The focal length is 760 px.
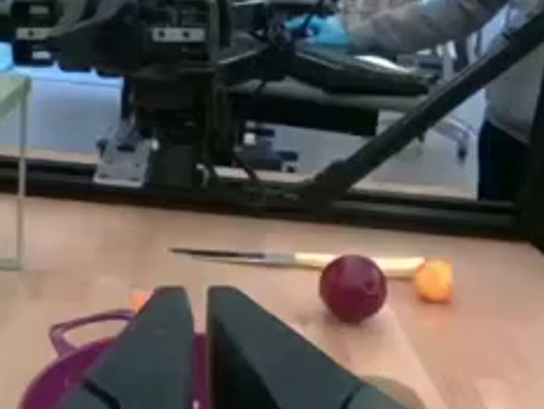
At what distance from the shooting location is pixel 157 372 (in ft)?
0.25

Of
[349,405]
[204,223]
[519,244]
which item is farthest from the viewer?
[519,244]

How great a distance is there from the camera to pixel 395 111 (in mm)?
1165

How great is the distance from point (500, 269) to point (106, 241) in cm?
35.4

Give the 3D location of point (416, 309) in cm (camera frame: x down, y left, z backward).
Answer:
(8.1, -10.8, -62.0)

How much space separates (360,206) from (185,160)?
0.18 metres

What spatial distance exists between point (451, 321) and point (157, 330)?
1.778 feet

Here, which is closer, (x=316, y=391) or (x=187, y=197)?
(x=316, y=391)

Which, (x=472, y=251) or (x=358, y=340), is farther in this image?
(x=472, y=251)

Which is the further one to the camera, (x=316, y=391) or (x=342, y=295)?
(x=342, y=295)

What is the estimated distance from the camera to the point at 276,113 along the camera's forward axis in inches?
45.09

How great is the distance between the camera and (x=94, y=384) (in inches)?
2.89

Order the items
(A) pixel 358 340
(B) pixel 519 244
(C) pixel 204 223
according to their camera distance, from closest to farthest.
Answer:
(A) pixel 358 340, (C) pixel 204 223, (B) pixel 519 244

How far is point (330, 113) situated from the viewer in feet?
3.78

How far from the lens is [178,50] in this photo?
0.59m

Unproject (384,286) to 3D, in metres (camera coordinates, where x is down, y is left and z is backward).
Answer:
(0.059, -0.078, -0.577)

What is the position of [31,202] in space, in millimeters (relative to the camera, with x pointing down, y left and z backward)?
(-2, 241, -730)

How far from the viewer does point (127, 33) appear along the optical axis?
572 millimetres

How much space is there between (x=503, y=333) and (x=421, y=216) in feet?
0.71

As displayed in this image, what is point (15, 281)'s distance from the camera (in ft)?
1.82

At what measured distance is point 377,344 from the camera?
0.55m

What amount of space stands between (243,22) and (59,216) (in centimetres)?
32.0

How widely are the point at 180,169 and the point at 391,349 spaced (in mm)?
307
